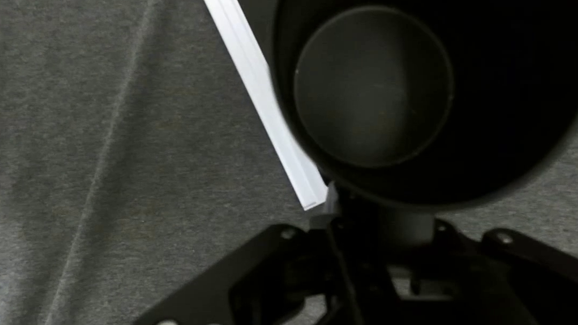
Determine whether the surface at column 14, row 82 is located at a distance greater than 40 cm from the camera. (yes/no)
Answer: No
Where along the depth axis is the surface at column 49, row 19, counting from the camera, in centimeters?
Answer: Its depth is about 26.3 cm.
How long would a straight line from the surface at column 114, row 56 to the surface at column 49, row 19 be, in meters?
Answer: Around 0.048 m.
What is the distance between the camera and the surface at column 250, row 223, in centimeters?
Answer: I'd estimate 26.2 cm.
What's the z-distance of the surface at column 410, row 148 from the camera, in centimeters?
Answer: Maybe 15.6 cm.
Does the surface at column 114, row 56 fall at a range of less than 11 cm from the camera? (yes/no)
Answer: No
